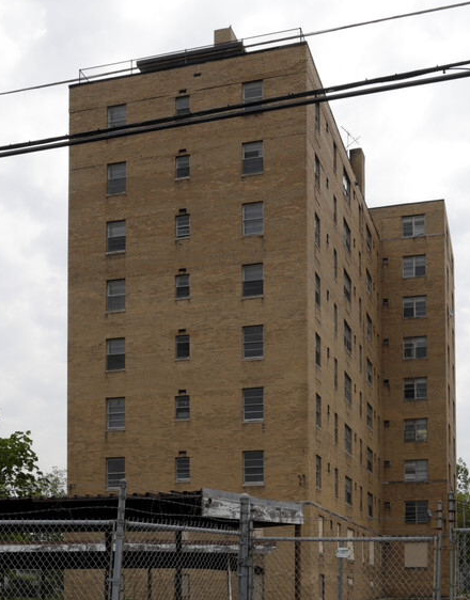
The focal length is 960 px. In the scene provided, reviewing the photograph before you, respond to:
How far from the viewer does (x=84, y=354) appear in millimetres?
47172

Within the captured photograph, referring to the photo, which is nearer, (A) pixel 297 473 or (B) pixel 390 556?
(A) pixel 297 473

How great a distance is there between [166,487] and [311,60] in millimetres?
21848

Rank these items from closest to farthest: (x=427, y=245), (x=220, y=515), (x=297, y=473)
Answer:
(x=220, y=515), (x=297, y=473), (x=427, y=245)

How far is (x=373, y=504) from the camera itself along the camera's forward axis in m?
62.5

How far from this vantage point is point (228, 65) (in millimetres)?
47645

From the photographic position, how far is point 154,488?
4372 cm

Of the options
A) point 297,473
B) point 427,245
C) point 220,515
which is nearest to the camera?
point 220,515

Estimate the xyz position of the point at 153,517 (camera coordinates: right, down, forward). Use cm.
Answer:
(-164, 436, 1902)

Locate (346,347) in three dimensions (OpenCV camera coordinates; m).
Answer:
(6.34, 2.70, 54.06)

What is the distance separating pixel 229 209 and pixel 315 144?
5487mm

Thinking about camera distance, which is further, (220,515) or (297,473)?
(297,473)

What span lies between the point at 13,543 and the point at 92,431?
24367 mm

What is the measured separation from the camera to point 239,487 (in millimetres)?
42664

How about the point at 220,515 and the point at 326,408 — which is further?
the point at 326,408

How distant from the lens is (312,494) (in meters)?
42.6

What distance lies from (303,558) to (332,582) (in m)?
7.66

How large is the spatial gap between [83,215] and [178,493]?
34530 mm

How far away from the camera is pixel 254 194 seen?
4589 centimetres

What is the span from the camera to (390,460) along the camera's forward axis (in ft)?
221

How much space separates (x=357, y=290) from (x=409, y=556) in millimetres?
17236

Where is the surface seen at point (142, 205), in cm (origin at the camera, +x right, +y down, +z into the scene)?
(-459, -469, 4778)

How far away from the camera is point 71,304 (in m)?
48.0
